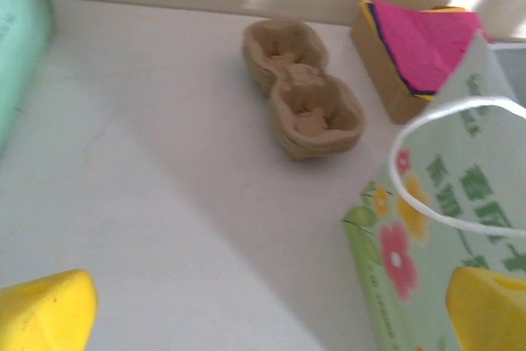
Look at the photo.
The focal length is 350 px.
the brown pulp cup carrier @ [316, 115] left-right relation to gripper: Right
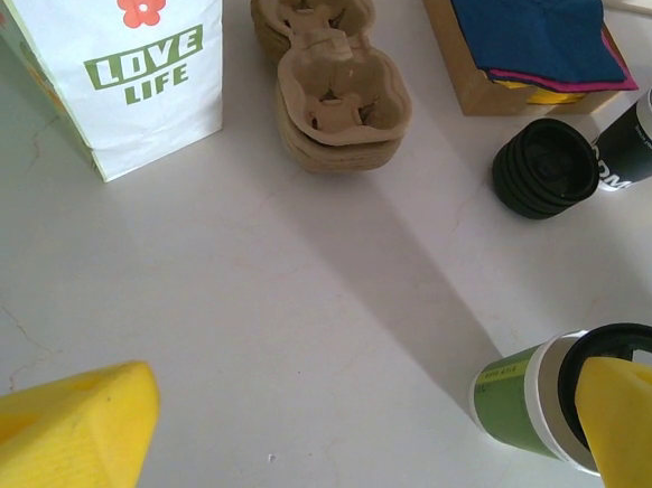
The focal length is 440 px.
the white paper bag @ [115, 29] left-right relation to gripper: Left
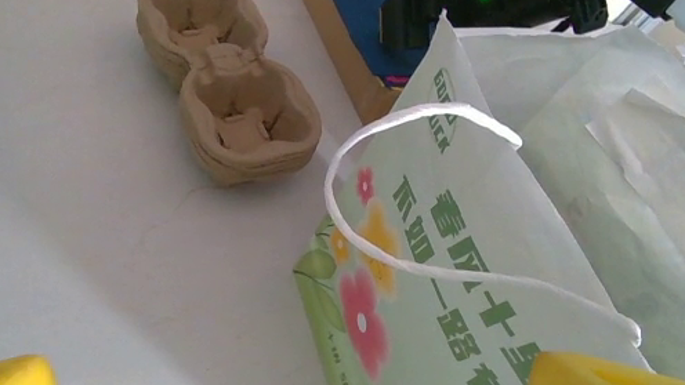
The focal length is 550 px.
the brown pulp cup carrier @ [252, 122] left-right relation to gripper: Left
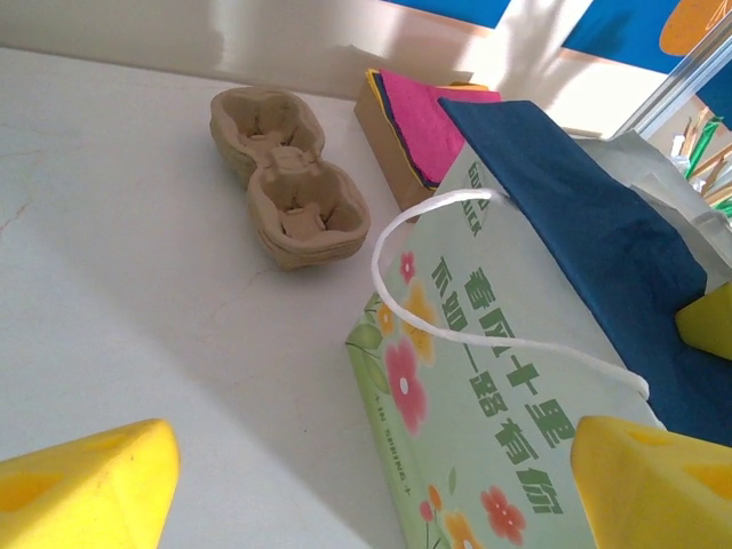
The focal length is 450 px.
the brown pulp cup carrier @ [309, 211] left-right relation to gripper: Left
